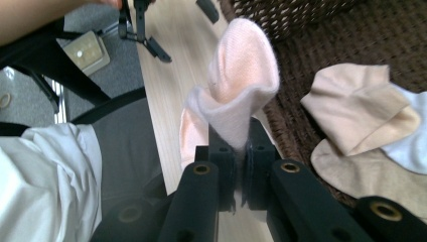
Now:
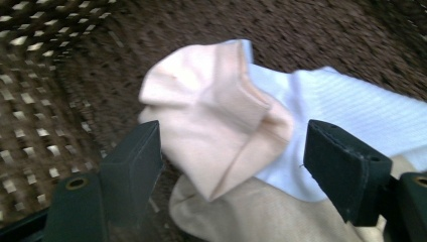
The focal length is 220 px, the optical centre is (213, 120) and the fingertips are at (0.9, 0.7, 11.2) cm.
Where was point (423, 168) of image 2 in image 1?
out of view
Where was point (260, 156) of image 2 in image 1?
[389, 135]
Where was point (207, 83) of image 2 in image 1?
[358, 86]
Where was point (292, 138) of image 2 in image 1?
[415, 130]
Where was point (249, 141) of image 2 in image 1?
[383, 125]
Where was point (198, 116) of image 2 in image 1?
[349, 104]
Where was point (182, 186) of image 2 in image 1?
[322, 146]
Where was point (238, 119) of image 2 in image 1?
[382, 108]
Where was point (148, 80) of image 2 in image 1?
[317, 77]
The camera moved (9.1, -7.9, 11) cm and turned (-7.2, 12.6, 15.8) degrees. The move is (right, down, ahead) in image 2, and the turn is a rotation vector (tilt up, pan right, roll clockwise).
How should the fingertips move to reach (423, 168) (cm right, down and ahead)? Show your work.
Match in image 1: out of view, so can't triangulate
Estimated depth: about 14.2 cm
Right of the camera = (x - centre x) * depth / focal length = (423 - 213) * 14.2 / 220 = 13.6 cm
Down from the camera = (y - centre y) * depth / focal length = (168 - 120) * 14.2 / 220 = 3.1 cm
Offset = (right, down, depth) - fingertips = (13.6, 3.1, 14.2) - (0.9, 0.7, 11.2) = (12.7, 2.4, 3.0) cm
Is that point where the fingertips would close? no
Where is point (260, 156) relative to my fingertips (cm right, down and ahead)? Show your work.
Match in image 1: (389, 135)
Lens distortion: small
With the camera's turn undone = (389, 135) rotated by (7.2, -12.6, -15.8) degrees = (317, 71)
Disparity in y = 71 - 156 = -85 px
Pixels from centre = 71 - 120 = -49 px
Depth = (focal length * move down - pixels from centre * move ahead) / disparity = (220 * (-7.9) - (-49) * 11) / (-85) = (-1738 - (-539)) / (-85) = -1199 / (-85) = 14.1 cm
Right of the camera = (x - centre x) * depth / focal length = (260 - 213) * 14.1 / 220 = 3.0 cm
Down from the camera = (y - centre y) * depth / focal length = (156 - 120) * 14.1 / 220 = 2.3 cm
Offset = (right, down, depth) - fingertips = (3.0, 2.3, 14.1) - (0.9, 0.7, 11.2) = (2.1, 1.6, 2.9) cm
Is that point where the fingertips would close? no
